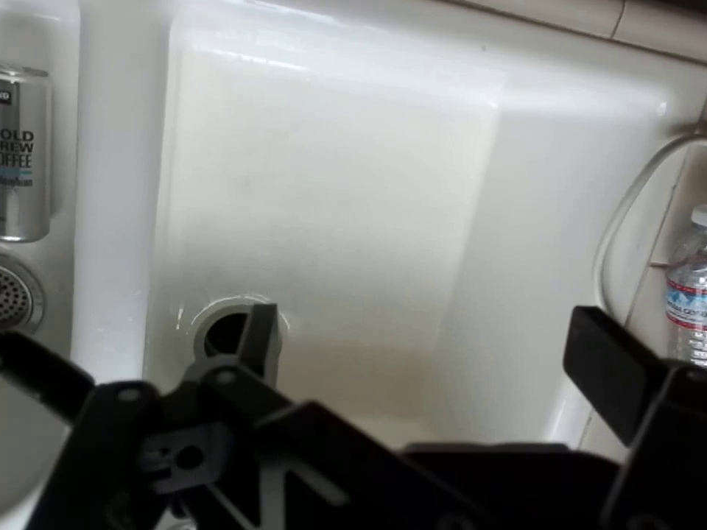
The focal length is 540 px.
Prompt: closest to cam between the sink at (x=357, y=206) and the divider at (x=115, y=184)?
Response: The divider, by the look of it.

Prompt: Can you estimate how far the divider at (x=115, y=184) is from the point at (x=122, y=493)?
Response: 371 millimetres

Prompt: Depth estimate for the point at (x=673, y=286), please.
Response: The camera is 517 millimetres from the point at (x=673, y=286).

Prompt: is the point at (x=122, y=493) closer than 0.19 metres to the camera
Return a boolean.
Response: true

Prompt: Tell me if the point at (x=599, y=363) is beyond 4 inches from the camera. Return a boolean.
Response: true

